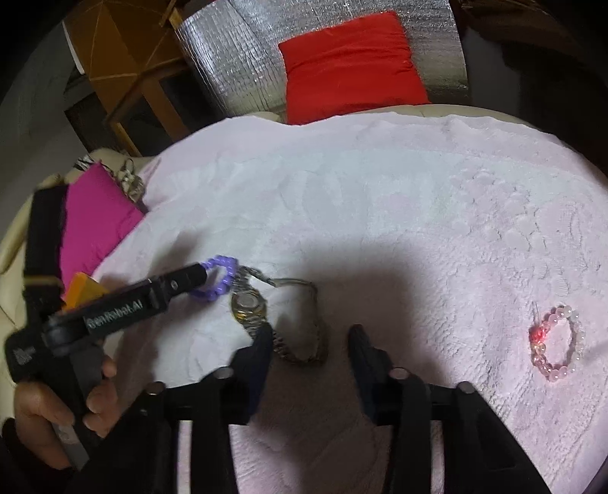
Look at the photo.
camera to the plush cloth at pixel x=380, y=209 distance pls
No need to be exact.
18 cm.
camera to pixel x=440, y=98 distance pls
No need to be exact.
54 cm.
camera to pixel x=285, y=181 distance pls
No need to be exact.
27 cm.
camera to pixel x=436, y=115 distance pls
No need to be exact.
32 cm.
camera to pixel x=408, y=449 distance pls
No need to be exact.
4 cm.
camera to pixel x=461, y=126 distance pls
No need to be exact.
22 cm.
